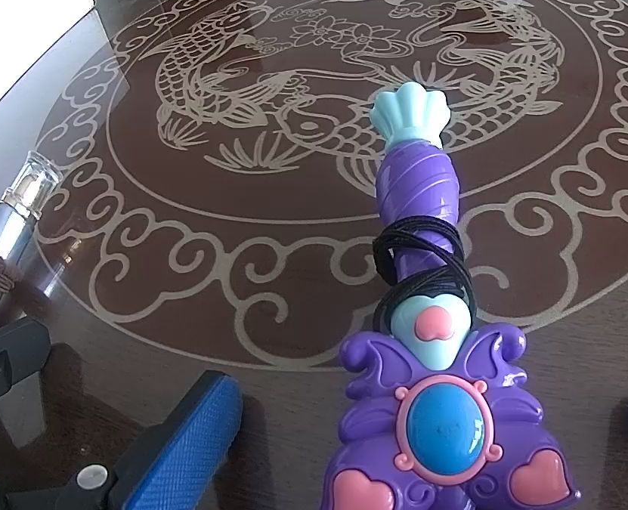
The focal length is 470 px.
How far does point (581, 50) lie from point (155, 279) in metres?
0.21

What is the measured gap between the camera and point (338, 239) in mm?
146

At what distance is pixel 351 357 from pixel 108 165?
0.15 meters

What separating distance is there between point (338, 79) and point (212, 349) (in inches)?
5.04

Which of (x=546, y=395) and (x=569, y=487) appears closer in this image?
(x=569, y=487)

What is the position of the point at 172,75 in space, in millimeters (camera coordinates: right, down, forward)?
(-81, -93, 232)

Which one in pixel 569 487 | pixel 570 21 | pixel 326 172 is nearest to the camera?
pixel 569 487

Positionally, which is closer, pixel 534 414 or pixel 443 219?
pixel 534 414

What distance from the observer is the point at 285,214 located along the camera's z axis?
157mm

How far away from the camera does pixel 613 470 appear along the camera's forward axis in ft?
0.29

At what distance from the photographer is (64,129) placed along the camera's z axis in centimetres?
23.0

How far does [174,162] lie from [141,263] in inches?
1.92

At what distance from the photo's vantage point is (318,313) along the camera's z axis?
0.436ft

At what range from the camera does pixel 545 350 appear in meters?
0.11

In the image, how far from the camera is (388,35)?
0.701 ft

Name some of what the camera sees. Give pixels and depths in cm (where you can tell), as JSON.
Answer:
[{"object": "black hair tie", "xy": [420, 250]}, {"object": "purple toy wand", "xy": [439, 367], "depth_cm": 9.5}]

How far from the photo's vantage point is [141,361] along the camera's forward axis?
13.7cm

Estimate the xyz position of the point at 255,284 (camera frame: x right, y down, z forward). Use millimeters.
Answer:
(-18, 9, 143)
